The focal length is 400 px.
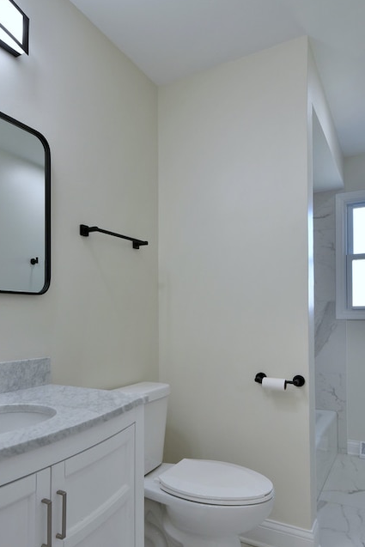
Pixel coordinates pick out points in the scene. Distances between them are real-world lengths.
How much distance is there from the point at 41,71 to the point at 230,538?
1967mm

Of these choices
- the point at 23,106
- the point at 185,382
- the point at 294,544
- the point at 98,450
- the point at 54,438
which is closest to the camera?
the point at 54,438

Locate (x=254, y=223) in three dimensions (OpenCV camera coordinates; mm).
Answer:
(368, -248, 2091)

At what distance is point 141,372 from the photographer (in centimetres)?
209

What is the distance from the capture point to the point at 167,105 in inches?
95.9

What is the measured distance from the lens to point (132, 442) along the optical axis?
1.16 meters

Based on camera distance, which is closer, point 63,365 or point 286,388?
point 63,365

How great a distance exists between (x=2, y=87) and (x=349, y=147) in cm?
276

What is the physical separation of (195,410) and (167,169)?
1393 millimetres

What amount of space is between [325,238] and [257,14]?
204cm

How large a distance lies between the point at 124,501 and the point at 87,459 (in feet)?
0.90

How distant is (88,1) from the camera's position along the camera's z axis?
181cm

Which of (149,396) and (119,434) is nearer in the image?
(119,434)

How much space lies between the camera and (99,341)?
179 cm

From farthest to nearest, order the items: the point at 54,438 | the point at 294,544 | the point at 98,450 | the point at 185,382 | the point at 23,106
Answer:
1. the point at 185,382
2. the point at 294,544
3. the point at 23,106
4. the point at 98,450
5. the point at 54,438

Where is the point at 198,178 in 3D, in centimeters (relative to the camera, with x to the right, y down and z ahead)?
(9, -52, 228)

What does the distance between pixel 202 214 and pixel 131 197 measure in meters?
0.40

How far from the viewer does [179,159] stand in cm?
236

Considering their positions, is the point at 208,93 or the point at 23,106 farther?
the point at 208,93

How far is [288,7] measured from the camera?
1.88 m

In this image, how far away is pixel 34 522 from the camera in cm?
77

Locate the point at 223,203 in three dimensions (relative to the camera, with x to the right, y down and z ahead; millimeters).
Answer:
(218, -366, 2190)

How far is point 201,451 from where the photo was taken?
2102 millimetres
